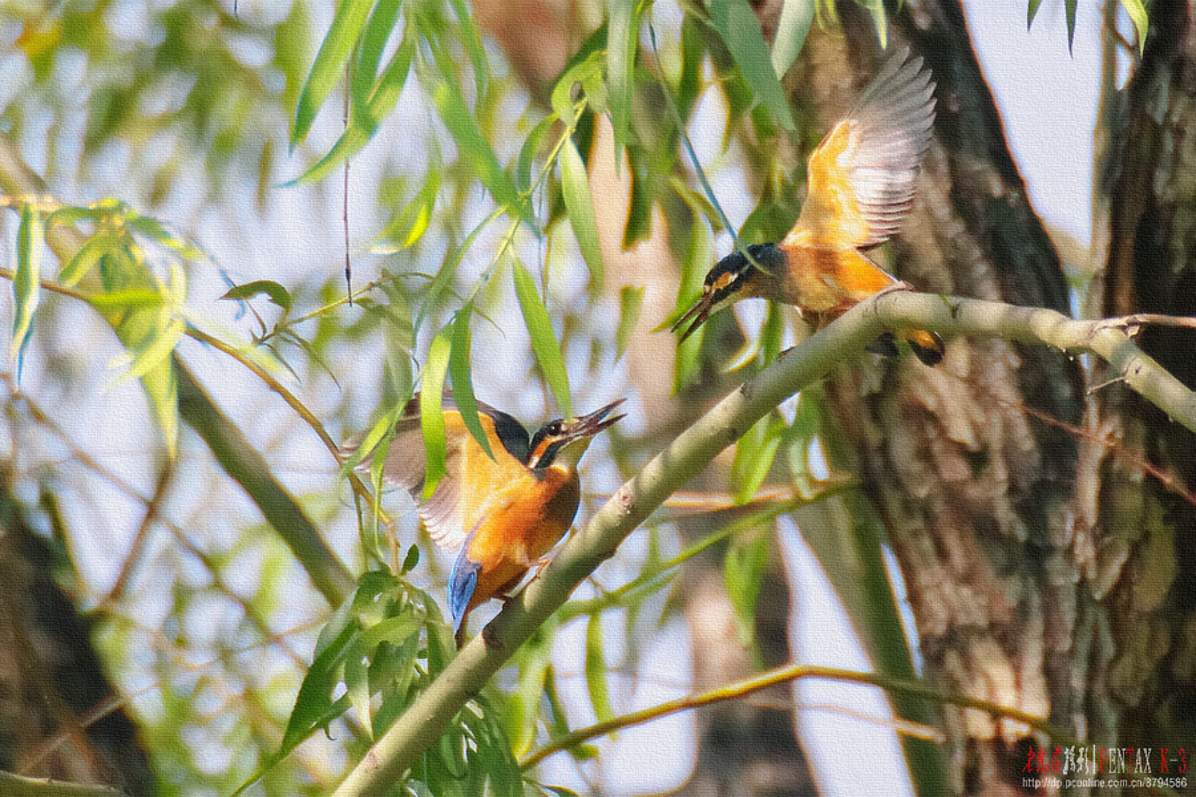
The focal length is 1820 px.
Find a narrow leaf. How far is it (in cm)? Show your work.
Position in the image: (27, 279)
Endpoints: (17, 380), (32, 205)
Apparent size = √((32 - 17)² + (380 - 205)²) = 176 px
True size ≈ 7.9 cm
Depth = focal length × true size / apparent size = 1820 × 7.9 / 176 = 81.7 cm
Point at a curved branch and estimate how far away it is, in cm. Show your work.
Position in the image: (791, 676)
Endpoints: (520, 764), (1066, 732)
Apparent size = √((1066 - 520)² + (764 - 732)²) = 547 px
True size ≈ 27.1 cm
Depth = focal length × true size / apparent size = 1820 × 27.1 / 547 = 90.2 cm
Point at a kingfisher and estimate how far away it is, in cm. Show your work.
Position in the image: (843, 215)
Endpoints: (686, 338), (928, 69)
Apparent size = √((928 - 686)² + (338 - 69)²) = 362 px
True size ≈ 15.5 cm
Depth = focal length × true size / apparent size = 1820 × 15.5 / 362 = 77.9 cm
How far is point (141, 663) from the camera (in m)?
1.21
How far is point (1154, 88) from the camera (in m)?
0.87
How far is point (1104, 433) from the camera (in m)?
0.89
